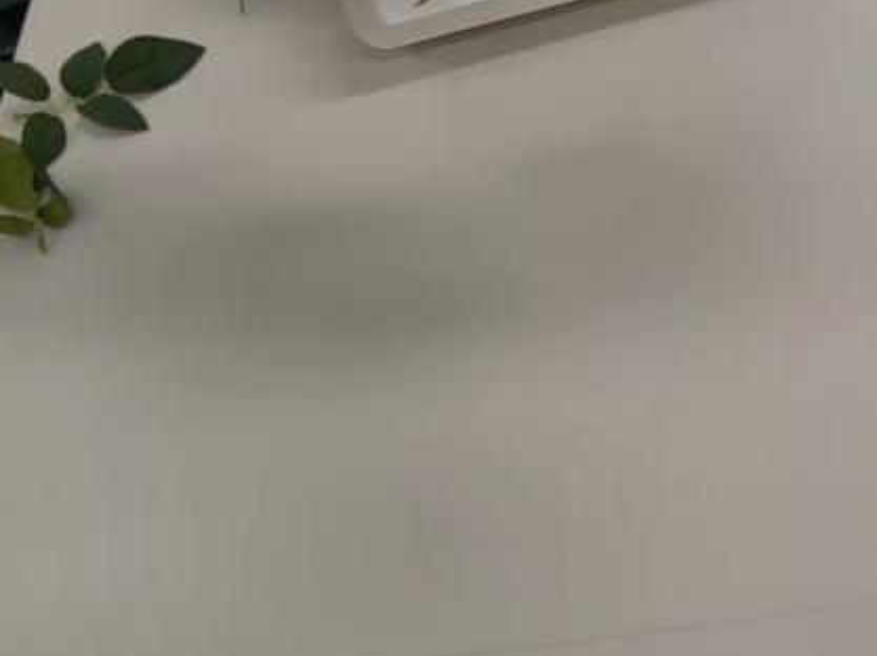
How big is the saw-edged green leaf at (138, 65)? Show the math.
Actual size: about 6.4 cm
Opposite edges: (108, 65), (194, 65)
Apparent size = 194 - 108 = 86 px
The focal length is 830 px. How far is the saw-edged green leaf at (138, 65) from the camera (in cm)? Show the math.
Depth = focal length * actual size / apparent size = 830 * 6.4 / 86 = 61.8 cm
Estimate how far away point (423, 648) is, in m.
0.397
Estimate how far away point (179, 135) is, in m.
0.593
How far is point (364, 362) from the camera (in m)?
0.482
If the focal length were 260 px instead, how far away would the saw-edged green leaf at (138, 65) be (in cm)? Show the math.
Depth = focal length * actual size / apparent size = 260 * 6.4 / 86 = 19.3 cm
